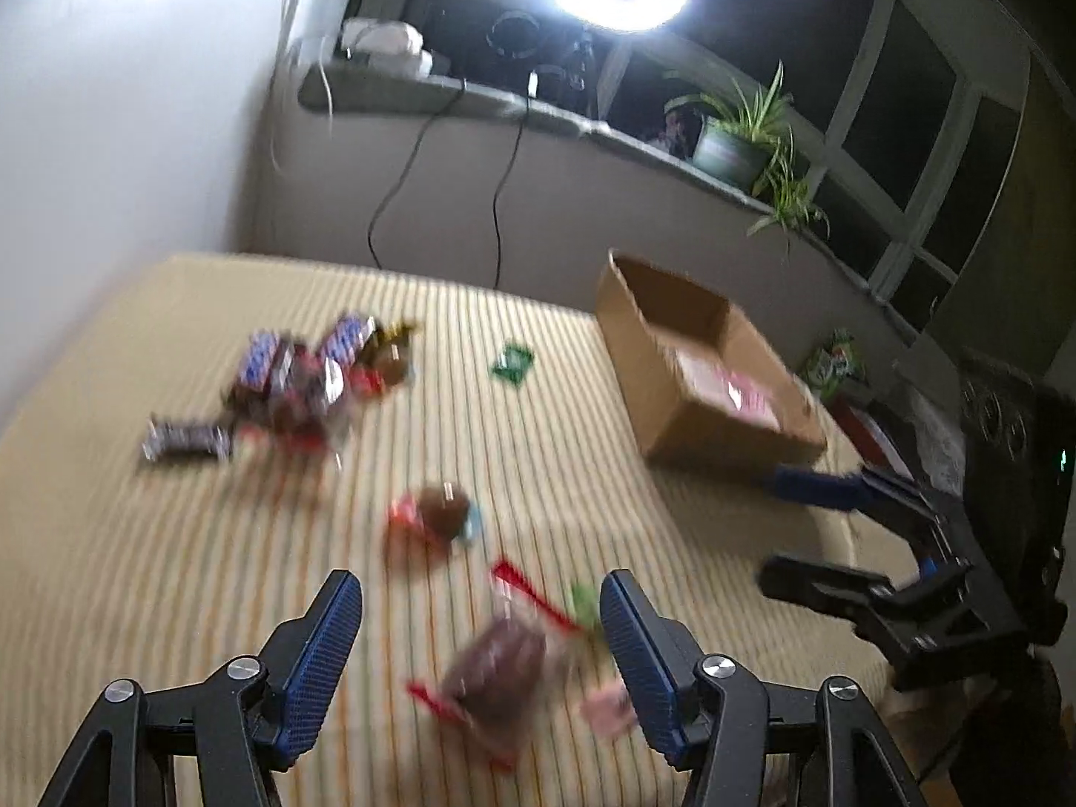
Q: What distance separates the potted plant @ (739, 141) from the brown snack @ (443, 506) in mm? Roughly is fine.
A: 832mm.
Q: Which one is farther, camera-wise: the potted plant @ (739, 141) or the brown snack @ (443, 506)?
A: The potted plant.
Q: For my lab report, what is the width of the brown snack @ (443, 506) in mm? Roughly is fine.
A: 26mm.
